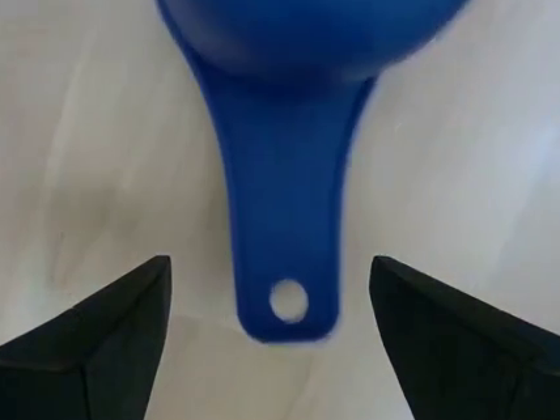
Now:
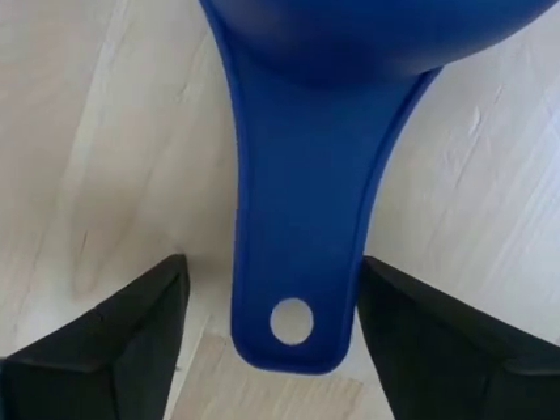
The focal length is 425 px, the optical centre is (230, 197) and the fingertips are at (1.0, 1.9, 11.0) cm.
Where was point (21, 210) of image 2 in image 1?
[4, 209]
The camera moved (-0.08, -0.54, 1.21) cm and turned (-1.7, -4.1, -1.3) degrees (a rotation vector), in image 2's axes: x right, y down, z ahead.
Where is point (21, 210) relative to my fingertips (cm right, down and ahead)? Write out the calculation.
In image 1: (4, 209)
Lens distortion: small
Without the rotation = (4, 209) rotated by (1.7, 4.1, 1.3) degrees = (42, 192)
Shift in x = 42 − 21 = 21 px
Pixels from centre = 42 − 230 = -188 px
Depth = (focal length × move right − pixels from centre × move ahead) / shift = (425 × (-0.08) − (-188) × 1.21) / 21 = (-34 − (-227.48)) / 21 = 193.48 / 21 = 9.2 cm
Right of the camera = (x − centre x) × depth / focal length = (21 − 230) × 9.2 / 425 = -4.5 cm
Down from the camera = (y − centre y) × depth / focal length = (210 − 197) × 9.2 / 425 = 0.3 cm
From the fingertips = (right, down, depth) − fingertips = (-4.5, 0.3, 9.2) − (1.0, 1.9, 11.0) = (-5.5, -1.6, -1.8) cm
Between the fingers? no
